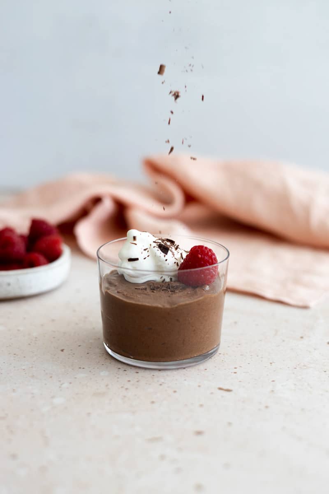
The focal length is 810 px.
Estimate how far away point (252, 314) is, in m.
0.589
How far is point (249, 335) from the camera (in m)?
0.553
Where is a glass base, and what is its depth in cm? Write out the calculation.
Location: (163, 364)
Opposite edges: (110, 355), (213, 355)
Span in pixels = 213 − 110 = 103 px
Actual span ≈ 6.4 cm
Distance = focal length × actual span / span in pixels = 810 × 6.4 / 103 = 50.3 cm
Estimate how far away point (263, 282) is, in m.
0.643
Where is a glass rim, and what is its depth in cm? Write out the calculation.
Location: (162, 270)
Opposite edges: (97, 259), (229, 254)
Span in pixels = √((229 − 97)² + (259 − 254)²) = 132 px
Actual span ≈ 8.0 cm
Distance = focal length × actual span / span in pixels = 810 × 8.0 / 132 = 49.1 cm
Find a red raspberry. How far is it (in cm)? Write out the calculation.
Location: (198, 262)
Opposite edges: (186, 284), (211, 249)
Span in pixels = √((211 − 186)² + (284 − 249)²) = 43 px
Actual span ≈ 2.6 cm
Distance = focal length × actual span / span in pixels = 810 × 2.6 / 43 = 49.0 cm
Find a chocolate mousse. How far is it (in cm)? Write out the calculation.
Location: (160, 318)
Opposite edges: (102, 314), (220, 321)
Span in pixels = √((220 − 102)² + (321 − 314)²) = 118 px
Actual span ≈ 7.1 cm
Distance = focal length × actual span / span in pixels = 810 × 7.1 / 118 = 48.7 cm
